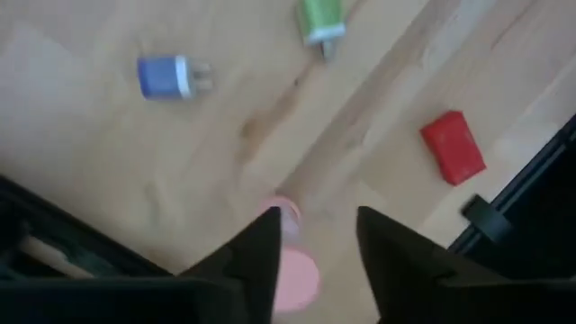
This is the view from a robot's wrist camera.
Question: To bring the blue-and-white plug located at (166, 76) horizontally closer to the small pink plastic hourglass located at (290, 264), is moving it leftward in the image the wrong way?
Answer: yes

Question: If this shot were printed on clear film and looked at from the front, would the blue-and-white plug located at (166, 76) appear on the right or left of the small pink plastic hourglass located at (290, 264)?
Answer: left

